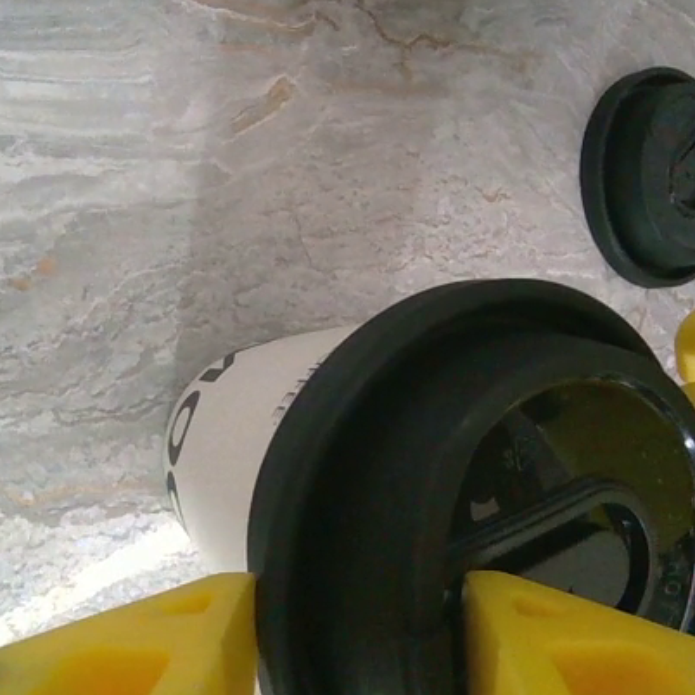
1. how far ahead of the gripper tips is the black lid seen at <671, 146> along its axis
Around 0.204 m forward.
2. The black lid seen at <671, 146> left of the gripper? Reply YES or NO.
NO.
